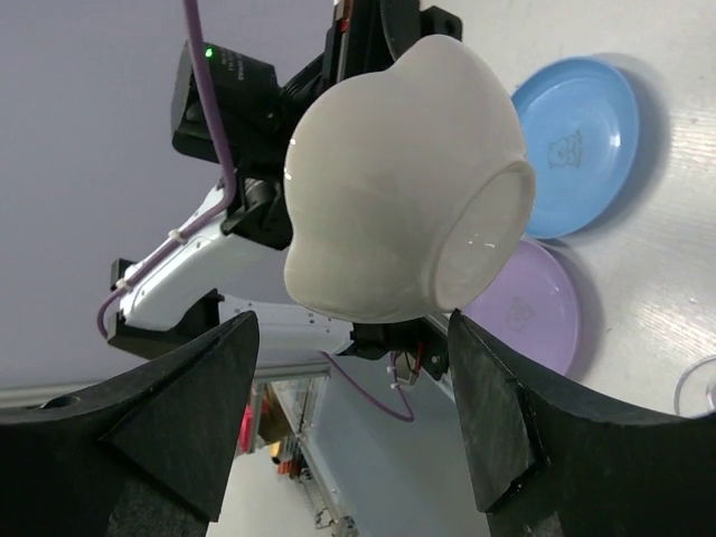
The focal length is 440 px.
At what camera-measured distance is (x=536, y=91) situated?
0.526m

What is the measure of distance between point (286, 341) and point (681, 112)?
0.495m

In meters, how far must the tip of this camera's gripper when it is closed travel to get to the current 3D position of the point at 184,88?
0.193

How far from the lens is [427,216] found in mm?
112

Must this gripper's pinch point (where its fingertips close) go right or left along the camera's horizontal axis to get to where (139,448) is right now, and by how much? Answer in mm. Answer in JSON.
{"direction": "left", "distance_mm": 33}

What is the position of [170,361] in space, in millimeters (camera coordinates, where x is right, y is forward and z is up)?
(-44, 98, -21)

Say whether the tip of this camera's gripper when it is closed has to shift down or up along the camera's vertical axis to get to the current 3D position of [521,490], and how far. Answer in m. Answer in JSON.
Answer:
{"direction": "down", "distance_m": 0.020}

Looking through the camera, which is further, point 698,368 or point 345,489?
point 345,489

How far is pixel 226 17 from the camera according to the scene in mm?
709

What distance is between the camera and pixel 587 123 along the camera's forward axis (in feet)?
1.564

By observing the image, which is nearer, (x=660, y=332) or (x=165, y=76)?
(x=660, y=332)

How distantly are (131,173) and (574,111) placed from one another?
0.669 meters

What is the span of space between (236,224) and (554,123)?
0.389m

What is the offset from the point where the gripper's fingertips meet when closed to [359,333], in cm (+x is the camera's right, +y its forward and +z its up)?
(-0.5, 49.1, -8.0)

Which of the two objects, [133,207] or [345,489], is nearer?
[133,207]

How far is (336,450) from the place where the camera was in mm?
997

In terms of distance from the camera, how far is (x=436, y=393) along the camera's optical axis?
2.255ft

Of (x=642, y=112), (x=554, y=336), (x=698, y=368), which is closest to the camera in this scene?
(x=698, y=368)

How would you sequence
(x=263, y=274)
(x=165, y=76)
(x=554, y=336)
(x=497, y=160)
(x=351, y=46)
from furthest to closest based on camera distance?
(x=263, y=274), (x=165, y=76), (x=554, y=336), (x=351, y=46), (x=497, y=160)

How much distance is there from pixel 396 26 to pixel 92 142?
663 mm

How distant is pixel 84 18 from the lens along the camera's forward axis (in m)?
0.629

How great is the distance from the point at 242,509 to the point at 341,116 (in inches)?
122.55

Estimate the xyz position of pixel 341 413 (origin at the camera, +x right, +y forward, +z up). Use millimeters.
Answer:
(-56, 980, -328)

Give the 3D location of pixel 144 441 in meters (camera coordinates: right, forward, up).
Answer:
(-0.038, 0.074, -0.030)

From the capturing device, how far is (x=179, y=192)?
77.2 centimetres

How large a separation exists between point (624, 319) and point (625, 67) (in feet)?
0.847

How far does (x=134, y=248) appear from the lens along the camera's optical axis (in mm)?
772
